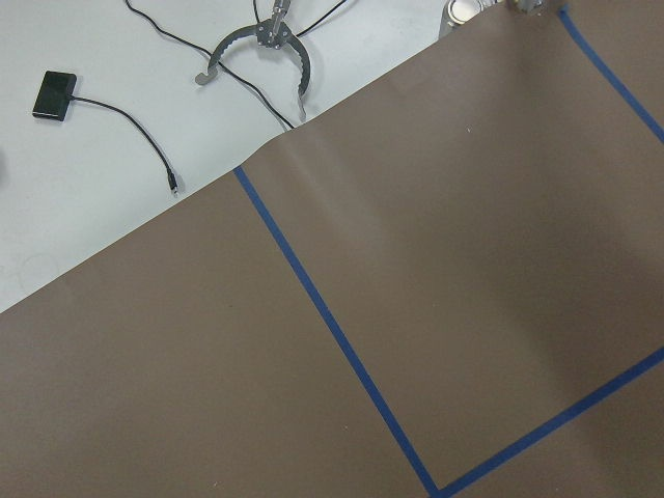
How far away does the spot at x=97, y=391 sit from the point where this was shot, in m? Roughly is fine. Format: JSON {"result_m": 0.51}
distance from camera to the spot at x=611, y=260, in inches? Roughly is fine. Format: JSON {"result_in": 19}
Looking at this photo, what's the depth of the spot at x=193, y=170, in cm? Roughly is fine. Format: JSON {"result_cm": 66}
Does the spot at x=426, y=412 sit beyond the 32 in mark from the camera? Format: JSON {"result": false}
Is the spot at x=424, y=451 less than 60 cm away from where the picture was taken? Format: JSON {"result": true}
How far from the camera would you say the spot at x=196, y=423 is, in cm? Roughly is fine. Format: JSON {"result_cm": 50}
